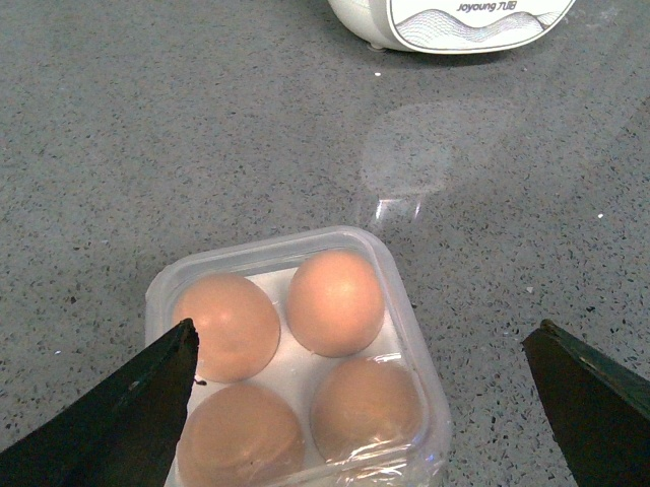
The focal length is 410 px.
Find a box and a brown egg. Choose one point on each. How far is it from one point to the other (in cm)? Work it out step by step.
Box: at (265, 246), depth ≈ 15.4 cm
Brown egg: at (335, 301), depth ≈ 15.0 cm
Gap across the image ≈ 3.4 cm
Depth gap = 15.4 - 15.0 = 0.4 cm
Total distance = √(gap across the image² + depth gap²) = √(3.4² + 0.4²) = 3.4 cm
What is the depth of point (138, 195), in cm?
25.0
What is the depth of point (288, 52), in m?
0.345
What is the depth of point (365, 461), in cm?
12.7
